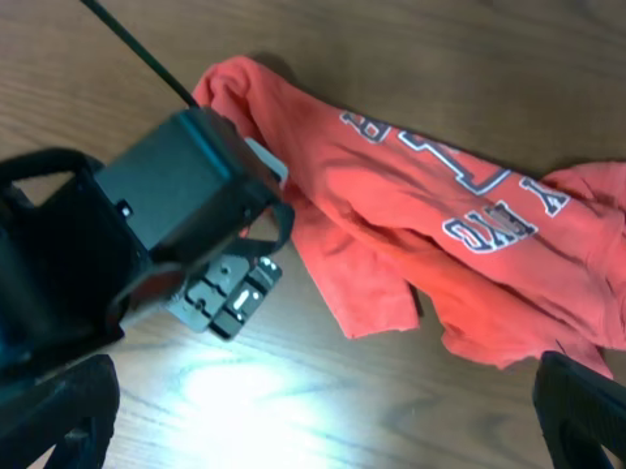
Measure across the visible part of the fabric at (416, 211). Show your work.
True size ~ 20.2 cm
Edge pixels: (383, 330), (436, 142)
Apparent size = sqrt((436 - 383)**2 + (330 - 142)**2) = 195 px
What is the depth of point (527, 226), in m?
0.408
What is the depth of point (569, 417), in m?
0.083
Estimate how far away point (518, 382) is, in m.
0.434
